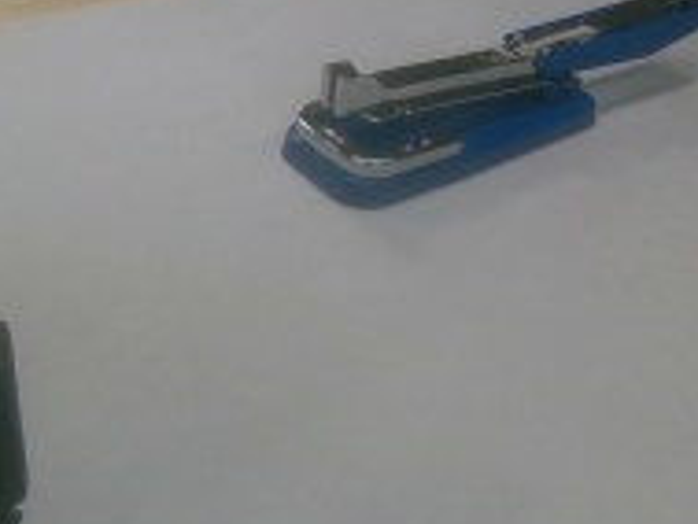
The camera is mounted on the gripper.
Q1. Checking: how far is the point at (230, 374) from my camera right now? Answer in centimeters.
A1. 22cm

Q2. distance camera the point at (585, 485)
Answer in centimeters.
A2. 20cm

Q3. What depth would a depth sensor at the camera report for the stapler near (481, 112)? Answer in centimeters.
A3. 32cm

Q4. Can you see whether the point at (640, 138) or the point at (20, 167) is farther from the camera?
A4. The point at (640, 138)

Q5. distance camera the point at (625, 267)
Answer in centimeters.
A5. 27cm

